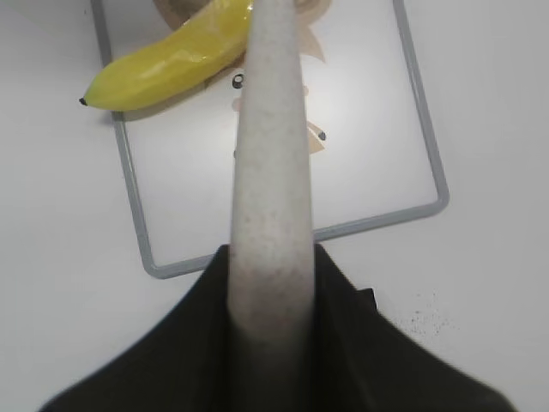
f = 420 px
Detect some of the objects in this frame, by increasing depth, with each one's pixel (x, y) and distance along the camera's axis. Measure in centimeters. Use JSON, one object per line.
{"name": "yellow banana", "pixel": [216, 35], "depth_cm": 27.5}
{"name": "white board", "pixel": [372, 160], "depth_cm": 29.6}

